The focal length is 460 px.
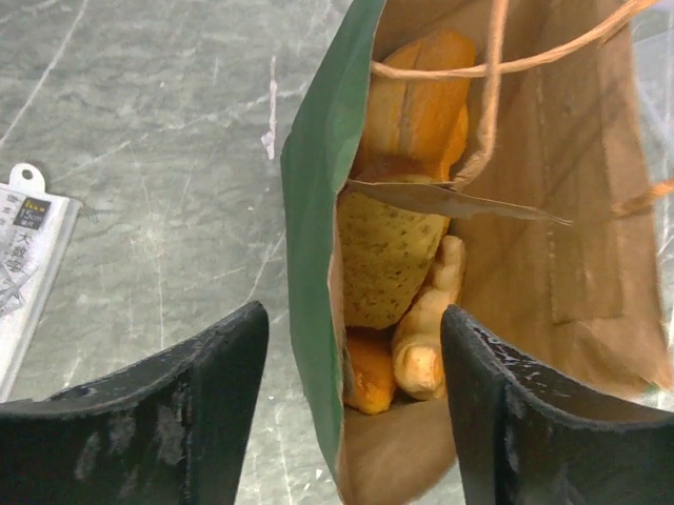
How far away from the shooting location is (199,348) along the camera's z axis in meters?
0.105

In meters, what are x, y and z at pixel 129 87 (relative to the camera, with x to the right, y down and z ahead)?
(-0.181, -0.144, 0.410)

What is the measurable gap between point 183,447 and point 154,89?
39.9 cm

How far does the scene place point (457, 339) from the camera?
0.114m

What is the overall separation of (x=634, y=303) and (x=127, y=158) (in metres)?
0.386

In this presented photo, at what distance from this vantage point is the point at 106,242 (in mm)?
380

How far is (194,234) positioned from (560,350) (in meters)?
0.308

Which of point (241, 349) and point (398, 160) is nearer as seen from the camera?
point (241, 349)

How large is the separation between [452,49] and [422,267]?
12.7 centimetres

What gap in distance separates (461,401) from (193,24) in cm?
44.1

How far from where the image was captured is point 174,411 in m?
0.080

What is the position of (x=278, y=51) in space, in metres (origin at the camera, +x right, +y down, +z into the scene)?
(-0.055, -0.193, 0.441)

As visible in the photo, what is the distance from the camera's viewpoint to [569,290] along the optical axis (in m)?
0.171

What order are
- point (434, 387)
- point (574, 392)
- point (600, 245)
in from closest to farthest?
point (574, 392) < point (600, 245) < point (434, 387)

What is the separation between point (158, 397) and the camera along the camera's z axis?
7.9 centimetres

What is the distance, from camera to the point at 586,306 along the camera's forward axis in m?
0.160

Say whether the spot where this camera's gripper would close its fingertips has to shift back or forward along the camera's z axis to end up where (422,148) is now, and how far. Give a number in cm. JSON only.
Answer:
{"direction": "forward", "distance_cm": 10.3}

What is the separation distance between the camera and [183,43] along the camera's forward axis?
427 mm

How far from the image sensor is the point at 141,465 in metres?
0.069

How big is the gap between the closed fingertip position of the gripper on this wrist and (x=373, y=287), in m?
0.121

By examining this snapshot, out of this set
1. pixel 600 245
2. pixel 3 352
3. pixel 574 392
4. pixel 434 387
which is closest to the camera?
pixel 574 392

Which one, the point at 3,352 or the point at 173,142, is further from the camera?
the point at 173,142

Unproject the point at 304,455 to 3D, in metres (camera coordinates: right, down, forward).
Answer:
(-0.025, 0.164, 0.368)

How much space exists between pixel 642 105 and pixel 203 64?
1.590 feet

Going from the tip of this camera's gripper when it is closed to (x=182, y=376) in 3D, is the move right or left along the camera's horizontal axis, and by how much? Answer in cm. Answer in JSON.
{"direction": "left", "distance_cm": 3.5}

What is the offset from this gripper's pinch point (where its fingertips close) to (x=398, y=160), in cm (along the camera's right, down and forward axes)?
(3.0, -7.1, 10.8)

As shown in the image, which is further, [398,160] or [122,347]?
[122,347]
